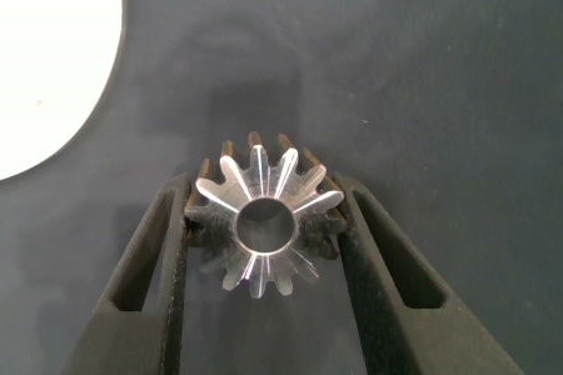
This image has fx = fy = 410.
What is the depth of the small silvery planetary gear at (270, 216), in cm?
10.3
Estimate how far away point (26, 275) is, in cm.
17.6
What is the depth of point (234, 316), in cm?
17.7
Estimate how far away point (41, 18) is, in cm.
14.0
